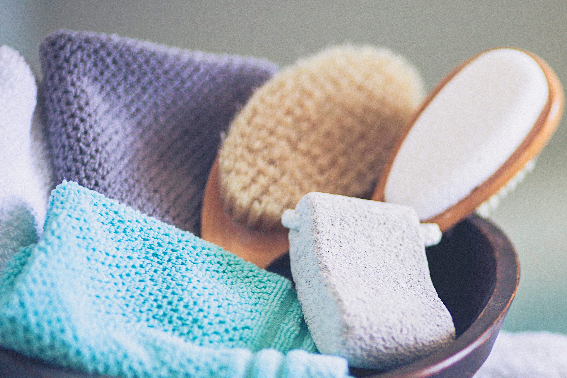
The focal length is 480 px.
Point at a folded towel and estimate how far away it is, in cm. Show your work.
Pixel: (142, 117)
Endpoints: (41, 89), (218, 139)
Apparent size = sqrt((218 - 41)**2 + (139 - 89)**2) = 184 px
Real size ~ 9.8 cm
Distance from the camera = focal length * real size / apparent size = 480 * 9.8 / 184 = 25.6 cm
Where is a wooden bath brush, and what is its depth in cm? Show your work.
Pixel: (306, 144)
Endpoints: (204, 238), (401, 57)
Apparent size = sqrt((401 - 204)**2 + (238 - 57)**2) = 268 px
Real size ~ 15.3 cm
Distance from the camera = focal length * real size / apparent size = 480 * 15.3 / 268 = 27.4 cm
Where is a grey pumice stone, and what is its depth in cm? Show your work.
Pixel: (365, 281)
Endpoints: (309, 194), (416, 359)
Apparent size = sqrt((416 - 309)**2 + (359 - 194)**2) = 197 px
Real size ~ 8.1 cm
Distance from the camera = focal length * real size / apparent size = 480 * 8.1 / 197 = 19.7 cm
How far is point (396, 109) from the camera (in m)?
0.300
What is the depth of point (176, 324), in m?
0.192
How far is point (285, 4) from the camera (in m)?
0.365
